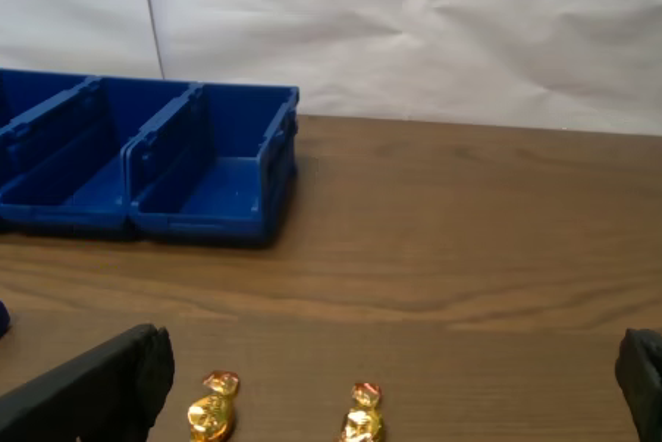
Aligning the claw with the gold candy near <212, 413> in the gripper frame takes four inches left and six inches down.
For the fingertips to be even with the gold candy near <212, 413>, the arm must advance three inches.
